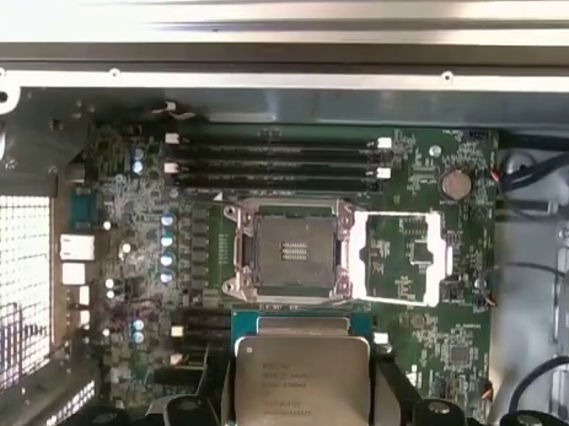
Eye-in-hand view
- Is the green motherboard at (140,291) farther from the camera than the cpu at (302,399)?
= Yes.
